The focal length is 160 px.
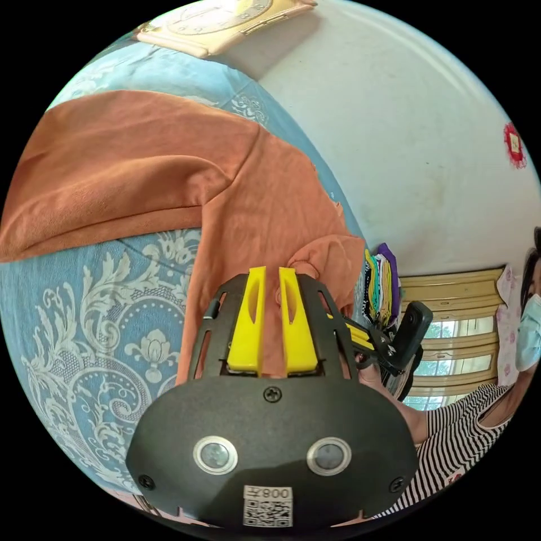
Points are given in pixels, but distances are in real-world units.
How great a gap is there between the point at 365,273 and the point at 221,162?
3.584 ft

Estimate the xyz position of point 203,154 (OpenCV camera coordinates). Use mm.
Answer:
(-104, -181, 182)

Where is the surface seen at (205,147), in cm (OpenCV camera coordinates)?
(-10.4, -19.5, 18.2)

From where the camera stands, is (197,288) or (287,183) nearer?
(197,288)

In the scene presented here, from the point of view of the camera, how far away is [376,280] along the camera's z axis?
3.075 feet

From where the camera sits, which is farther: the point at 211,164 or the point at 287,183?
the point at 287,183

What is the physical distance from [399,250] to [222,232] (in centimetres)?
148.3

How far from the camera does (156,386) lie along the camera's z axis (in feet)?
0.451

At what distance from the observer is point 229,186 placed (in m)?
0.202

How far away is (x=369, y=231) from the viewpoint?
3.294 feet

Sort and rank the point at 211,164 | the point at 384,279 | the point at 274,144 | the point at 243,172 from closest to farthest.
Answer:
the point at 211,164
the point at 243,172
the point at 274,144
the point at 384,279

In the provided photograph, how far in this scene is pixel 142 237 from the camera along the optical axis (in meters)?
0.146

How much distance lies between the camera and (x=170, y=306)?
0.170 metres

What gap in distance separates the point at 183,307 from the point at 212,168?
0.186 m

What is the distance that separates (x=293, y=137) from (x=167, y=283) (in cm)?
56.4

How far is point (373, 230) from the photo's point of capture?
0.973 metres

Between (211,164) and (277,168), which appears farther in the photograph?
(277,168)

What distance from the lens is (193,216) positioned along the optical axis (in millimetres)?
187

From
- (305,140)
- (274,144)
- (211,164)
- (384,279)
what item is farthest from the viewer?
(384,279)

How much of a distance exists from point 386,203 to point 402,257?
2.631 feet

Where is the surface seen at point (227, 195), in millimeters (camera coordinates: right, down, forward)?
(-64, -113, 202)

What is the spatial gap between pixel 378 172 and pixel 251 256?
2.533 ft

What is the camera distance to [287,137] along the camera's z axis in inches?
14.99
